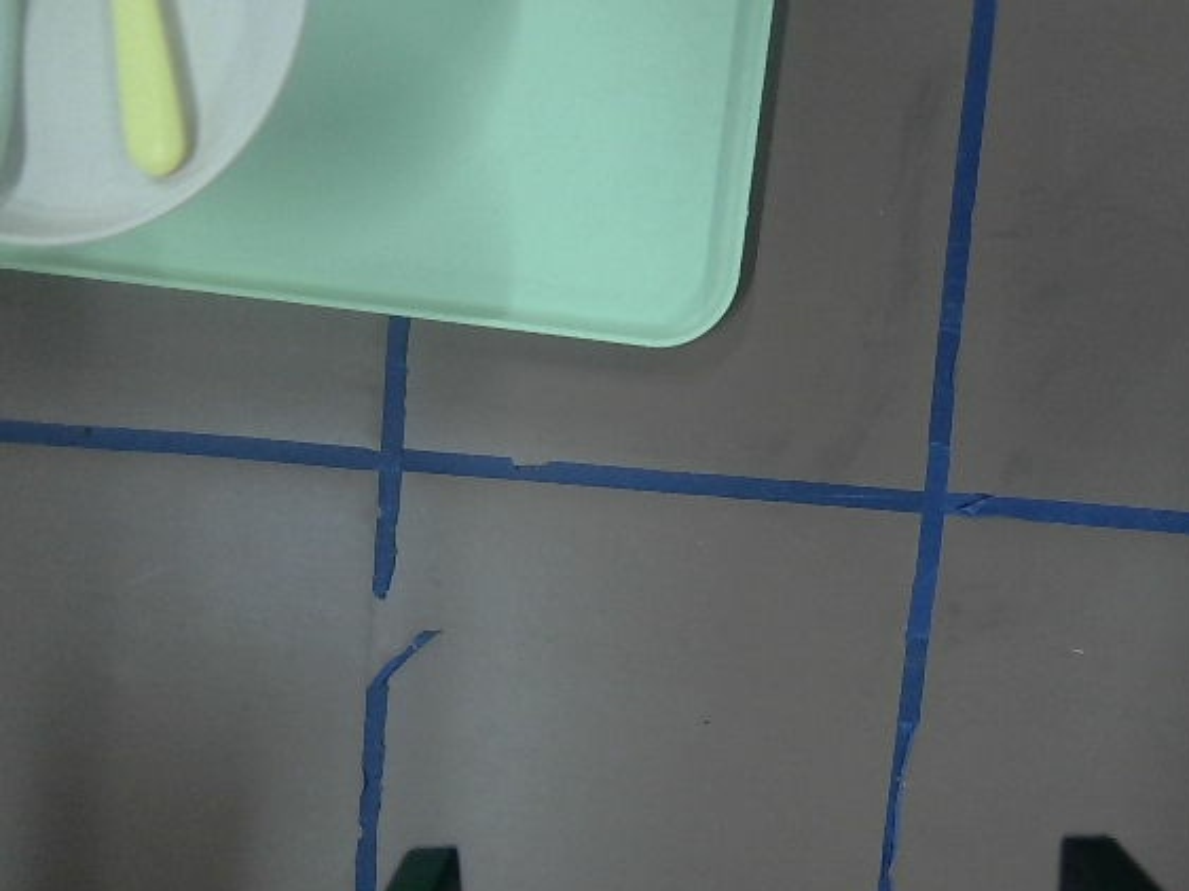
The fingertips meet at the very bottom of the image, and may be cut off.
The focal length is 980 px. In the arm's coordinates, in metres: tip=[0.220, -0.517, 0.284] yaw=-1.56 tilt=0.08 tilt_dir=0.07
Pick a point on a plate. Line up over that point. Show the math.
Plate: pixel (72, 189)
Going straight down, the gripper lands at: (717, 622)
Error right in the image ≈ -0.278 m
Error up in the image ≈ 0.197 m
Image right, in the arm's axes = (cos(yaw), sin(yaw)) = (cos(-1.56), sin(-1.56)) = (0.011, -1.000)
Image up, in the arm's axes = (-sin(yaw), cos(yaw)) = (1.000, 0.011)
Move = error right × image right + error up × image up = -0.278 × (0.011, -1.000) + 0.197 × (1.000, 0.011) = (0.194, 0.280) m
New position = tip + move = (0.220, -0.517) + (0.194, 0.280) = (0.414, -0.237) m
Distance to move = √(0.194² + 0.280²) = 0.341 m
Lined up to begin with (within 0.02 m)? 0.341 ≥ 0.02, so no
